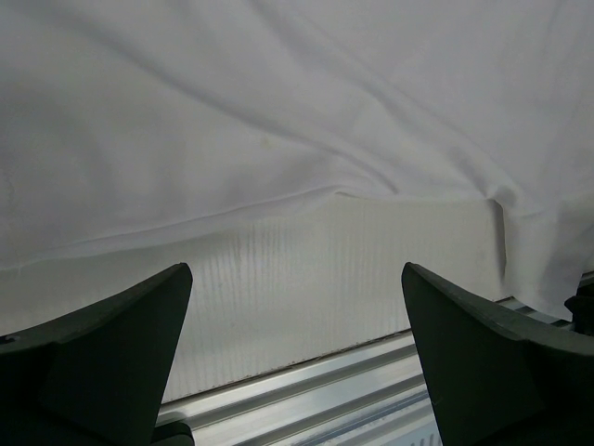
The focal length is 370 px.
Find the depth of the point at (354, 104).

It's 0.216m away.

How far is it from the point at (481, 337) over to the point at (25, 71)?

Straight line: 0.186m.

So which is further, the point at (481, 337) or the point at (286, 209)?

The point at (286, 209) is farther.

If I'm looking through this camera, how far away is the point at (347, 251)?

Close to 0.235m.

